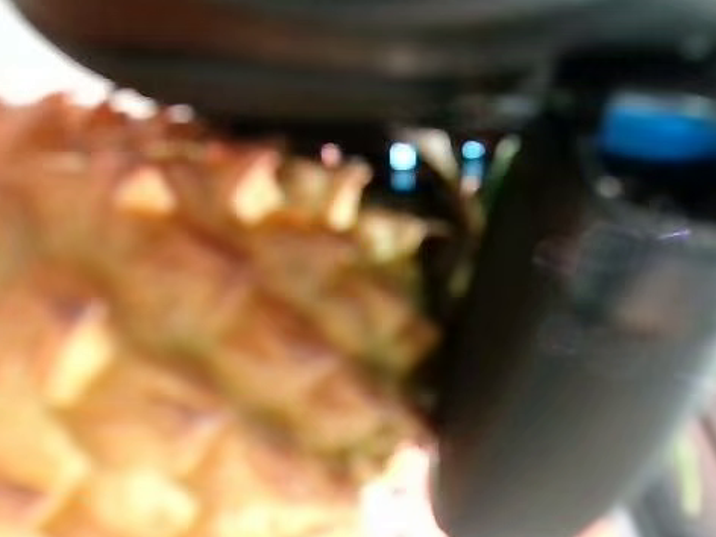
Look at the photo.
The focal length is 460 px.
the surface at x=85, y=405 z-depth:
0.071m
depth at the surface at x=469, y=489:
0.060m
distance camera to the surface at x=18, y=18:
0.061m
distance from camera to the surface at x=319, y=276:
0.065m
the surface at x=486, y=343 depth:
0.058m
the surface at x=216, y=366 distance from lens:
0.065m
